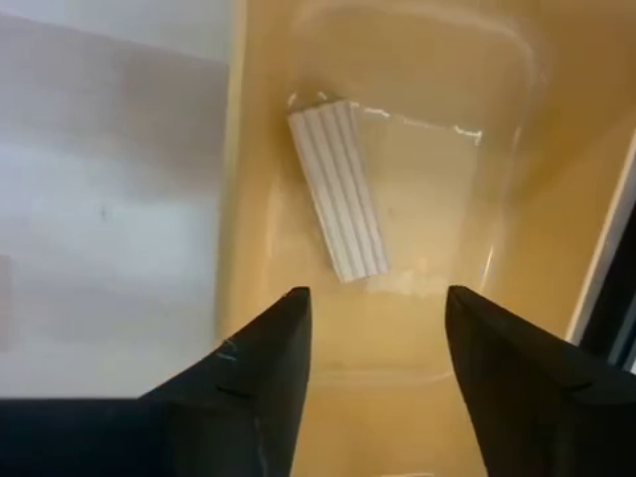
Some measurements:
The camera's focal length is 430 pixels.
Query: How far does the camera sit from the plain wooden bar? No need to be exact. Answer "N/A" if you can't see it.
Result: about 17 cm
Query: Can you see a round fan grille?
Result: nope
